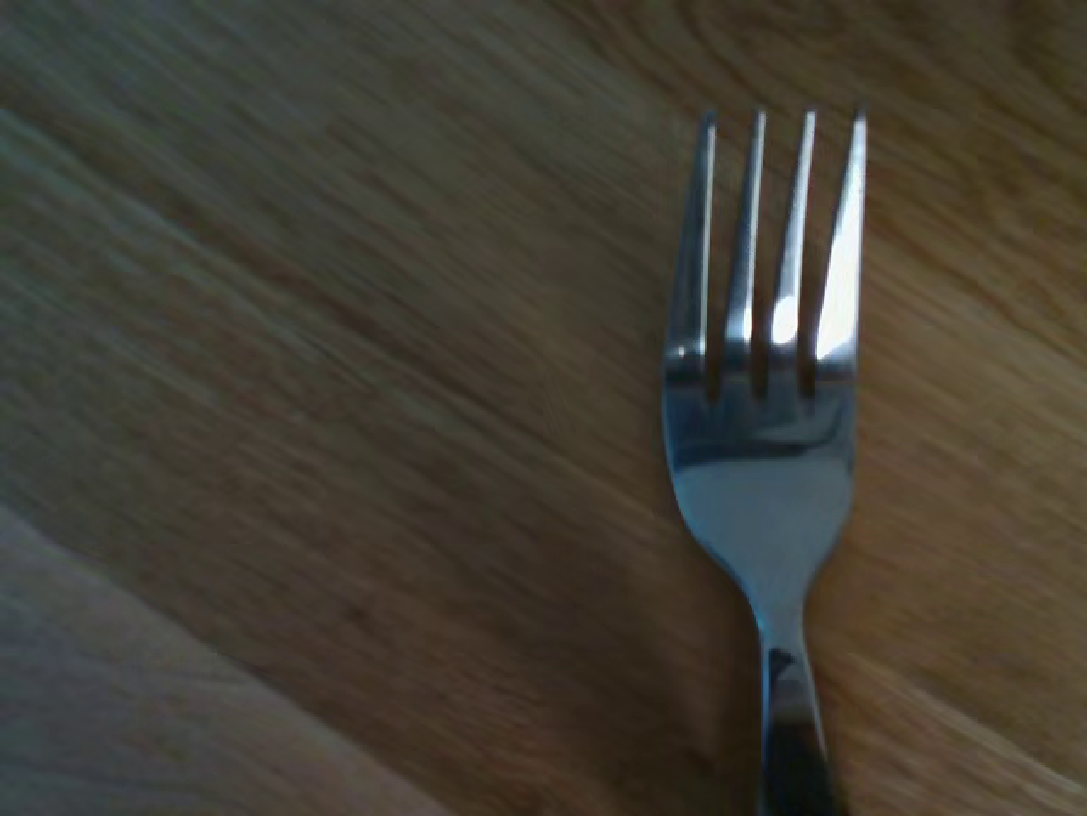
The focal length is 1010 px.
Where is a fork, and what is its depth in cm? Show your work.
Location: (760, 463)
Edges: (667, 458), (851, 464)
Apparent size = sqrt((851 - 667)**2 + (464 - 458)**2) = 184 px
Actual size ~ 2.6 cm
Distance from the camera = focal length * actual size / apparent size = 1010 * 2.6 / 184 = 14.3 cm
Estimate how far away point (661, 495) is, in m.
0.15
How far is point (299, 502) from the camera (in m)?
0.15
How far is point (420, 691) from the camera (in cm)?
14.9
